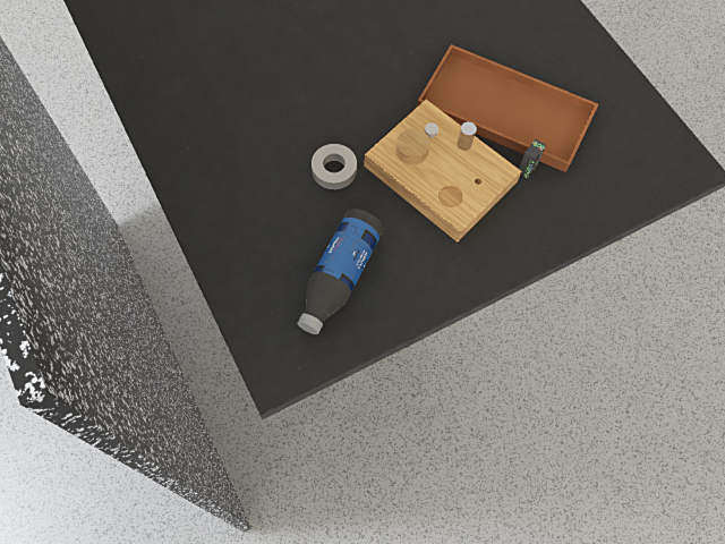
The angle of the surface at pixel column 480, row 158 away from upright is 90 degrees.
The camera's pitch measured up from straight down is 23 degrees.
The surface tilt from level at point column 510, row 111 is 0 degrees.
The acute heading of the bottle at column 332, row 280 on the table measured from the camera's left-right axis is 65 degrees.
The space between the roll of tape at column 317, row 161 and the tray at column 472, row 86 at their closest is 5 inches.
